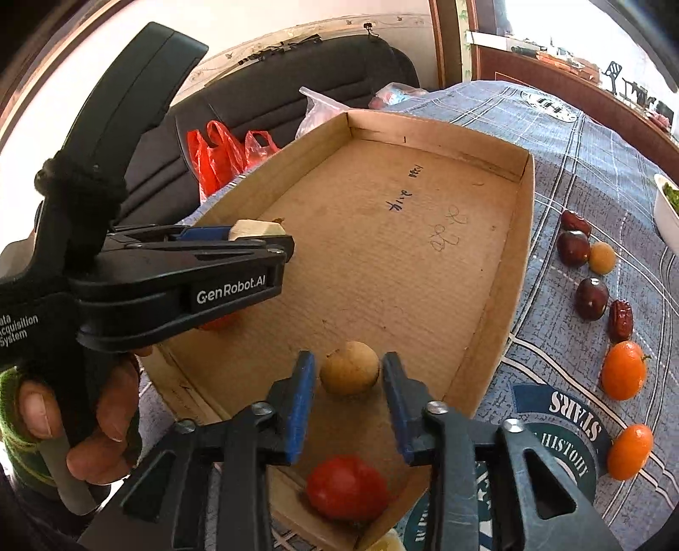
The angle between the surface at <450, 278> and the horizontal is 0°.
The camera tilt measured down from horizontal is 55°.
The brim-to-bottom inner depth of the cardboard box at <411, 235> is 2.9 centimeters.
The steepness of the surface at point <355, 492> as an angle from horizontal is 26°.
